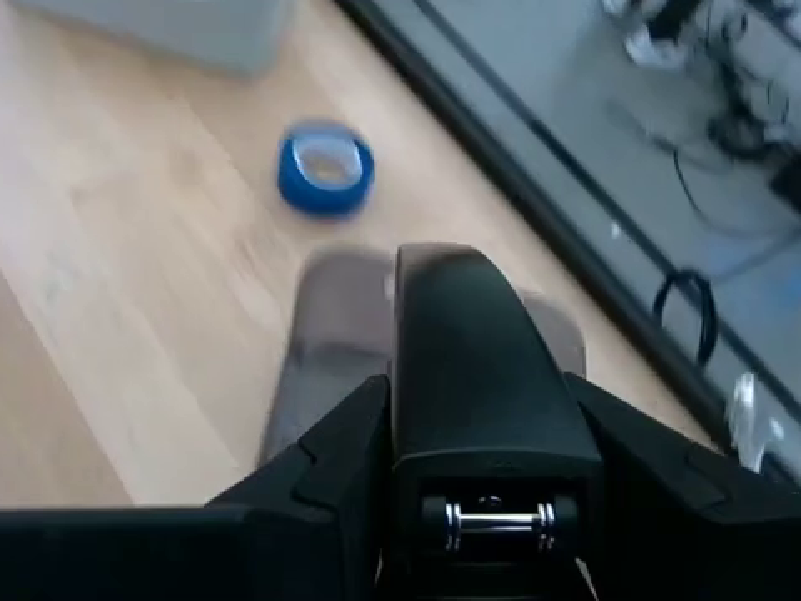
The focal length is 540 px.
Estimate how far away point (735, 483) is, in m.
0.062
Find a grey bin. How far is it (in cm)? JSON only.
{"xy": [222, 32], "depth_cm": 34.8}
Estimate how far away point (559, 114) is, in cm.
190.4
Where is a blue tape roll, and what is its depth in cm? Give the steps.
Location: (326, 157)
Edge pixels: (279, 170), (372, 170)
Size in the image = 372 - 279 = 93 px
True size ≈ 5.8 cm
Distance from the camera = focal length * true size / size in the image = 540 * 5.8 / 93 = 33.7 cm
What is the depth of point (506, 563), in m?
0.074
